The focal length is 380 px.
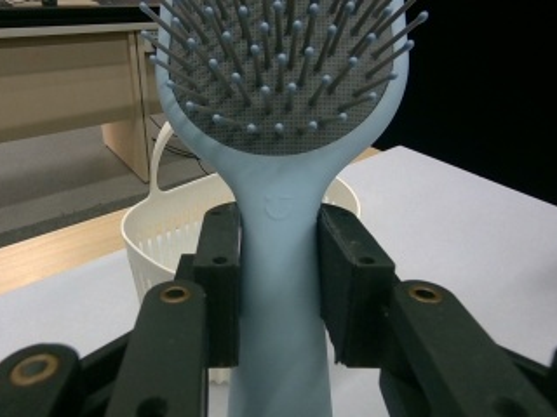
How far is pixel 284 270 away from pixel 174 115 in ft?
0.159

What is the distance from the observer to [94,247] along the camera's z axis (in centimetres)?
37.5

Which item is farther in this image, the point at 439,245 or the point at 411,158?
the point at 411,158

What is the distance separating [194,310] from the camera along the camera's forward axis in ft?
0.217

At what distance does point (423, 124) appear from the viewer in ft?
3.267

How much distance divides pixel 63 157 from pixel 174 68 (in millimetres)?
2154

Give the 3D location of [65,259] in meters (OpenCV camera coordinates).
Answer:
(-0.211, 0.051, 0.354)

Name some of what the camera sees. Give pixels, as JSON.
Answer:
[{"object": "basket", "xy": [145, 242]}]

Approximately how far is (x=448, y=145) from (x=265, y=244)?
98.3 cm

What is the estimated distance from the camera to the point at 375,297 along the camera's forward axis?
7.8cm

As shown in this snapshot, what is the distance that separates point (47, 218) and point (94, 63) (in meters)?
0.653

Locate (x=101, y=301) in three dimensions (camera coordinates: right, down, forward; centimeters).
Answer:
(-14.5, 7.6, 29.6)

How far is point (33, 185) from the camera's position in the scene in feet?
5.451

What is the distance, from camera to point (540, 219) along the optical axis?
1.553ft

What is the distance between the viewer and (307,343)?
0.096 metres

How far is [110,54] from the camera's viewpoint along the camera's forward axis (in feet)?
4.484

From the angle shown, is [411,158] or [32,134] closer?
[411,158]
